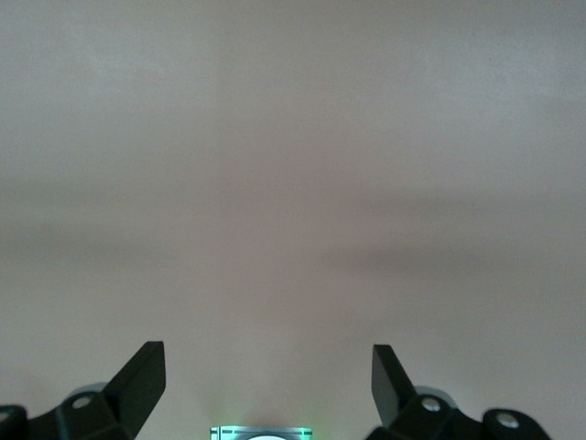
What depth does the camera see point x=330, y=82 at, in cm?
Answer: It's roughly 50.1 cm from the lens.
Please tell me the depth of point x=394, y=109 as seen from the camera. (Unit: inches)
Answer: About 20.3 in.
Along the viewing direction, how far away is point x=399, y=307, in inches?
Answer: Estimated at 24.0 in.
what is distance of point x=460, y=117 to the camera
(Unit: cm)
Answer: Maybe 52.2 cm.
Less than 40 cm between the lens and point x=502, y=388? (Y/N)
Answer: N.
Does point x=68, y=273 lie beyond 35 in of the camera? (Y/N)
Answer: N.
